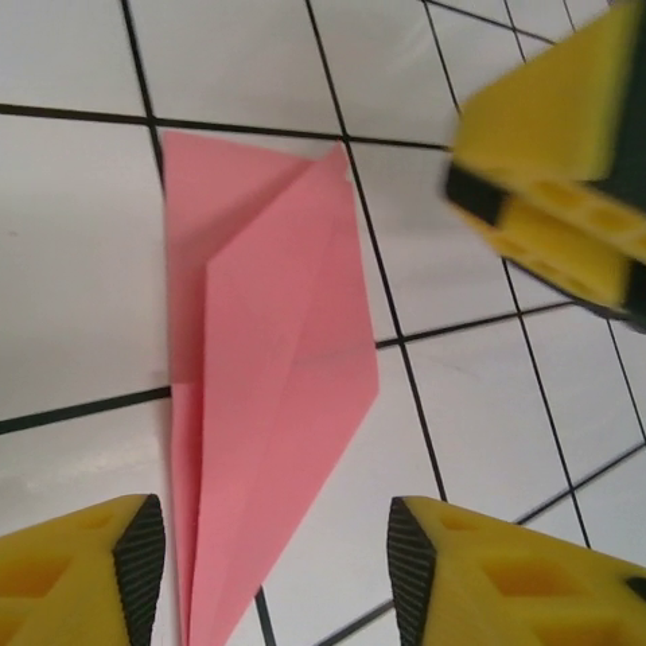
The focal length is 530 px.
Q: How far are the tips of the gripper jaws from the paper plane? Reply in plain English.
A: Distance is 10.5 cm.
